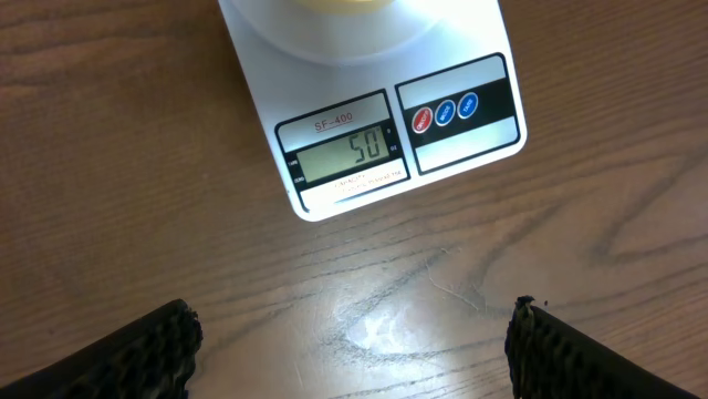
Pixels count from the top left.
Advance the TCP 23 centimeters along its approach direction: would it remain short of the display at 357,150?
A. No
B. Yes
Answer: A
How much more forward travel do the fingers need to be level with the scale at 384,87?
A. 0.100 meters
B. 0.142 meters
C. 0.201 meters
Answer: B
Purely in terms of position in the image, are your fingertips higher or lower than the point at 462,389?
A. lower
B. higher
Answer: B
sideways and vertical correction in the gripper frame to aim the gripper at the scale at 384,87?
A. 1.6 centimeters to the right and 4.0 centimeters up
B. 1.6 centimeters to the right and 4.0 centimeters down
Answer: A
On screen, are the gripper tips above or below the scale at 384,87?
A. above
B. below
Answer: B
